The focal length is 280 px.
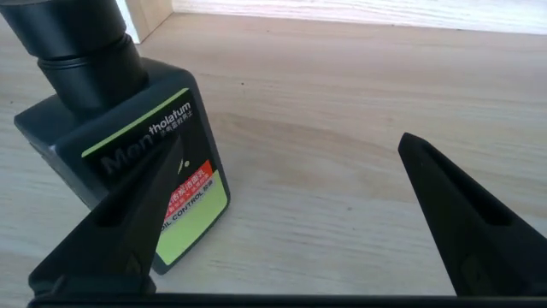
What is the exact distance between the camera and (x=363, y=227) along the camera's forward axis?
17.9 cm

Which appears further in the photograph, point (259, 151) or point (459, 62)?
point (459, 62)

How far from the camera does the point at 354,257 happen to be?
166 millimetres

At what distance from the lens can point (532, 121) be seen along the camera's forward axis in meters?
0.240

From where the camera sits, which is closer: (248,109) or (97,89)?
(97,89)

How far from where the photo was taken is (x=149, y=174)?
94 millimetres

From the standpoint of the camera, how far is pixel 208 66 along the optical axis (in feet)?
0.992

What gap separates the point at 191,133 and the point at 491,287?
0.117 m

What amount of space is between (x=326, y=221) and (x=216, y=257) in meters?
0.072

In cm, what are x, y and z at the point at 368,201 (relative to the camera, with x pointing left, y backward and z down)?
(-6.6, -19.1, 3.1)

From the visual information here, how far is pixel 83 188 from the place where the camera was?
0.100m

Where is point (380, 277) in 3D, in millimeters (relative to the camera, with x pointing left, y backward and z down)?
(-61, -159, 69)

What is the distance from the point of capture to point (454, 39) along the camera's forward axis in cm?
32.4

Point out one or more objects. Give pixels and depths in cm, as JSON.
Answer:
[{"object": "bottle", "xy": [128, 145], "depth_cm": 10.4}]

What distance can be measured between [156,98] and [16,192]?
0.569ft

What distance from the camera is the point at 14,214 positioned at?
0.188 metres

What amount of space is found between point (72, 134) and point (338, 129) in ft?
0.622
